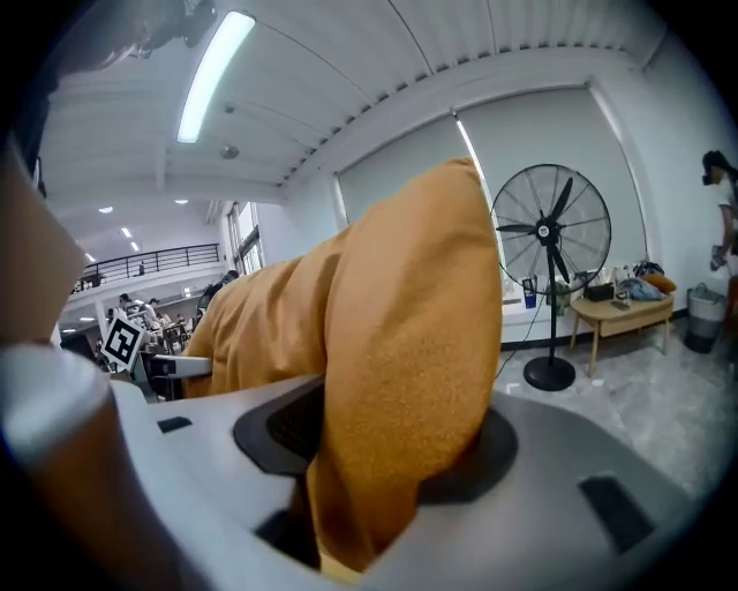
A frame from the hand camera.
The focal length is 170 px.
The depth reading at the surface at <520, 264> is 97 cm.
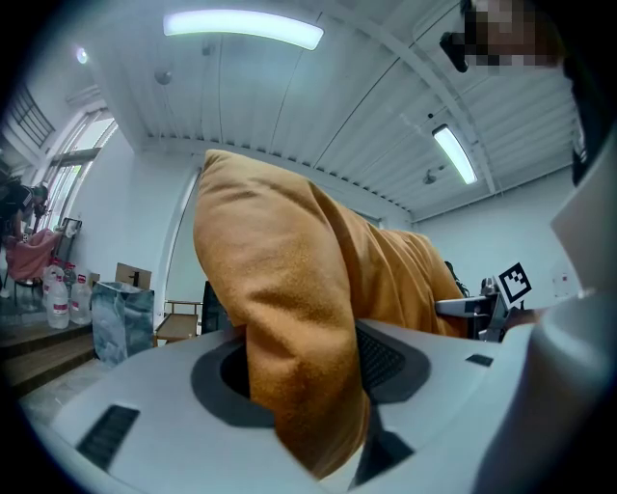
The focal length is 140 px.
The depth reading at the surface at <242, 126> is 142 cm.
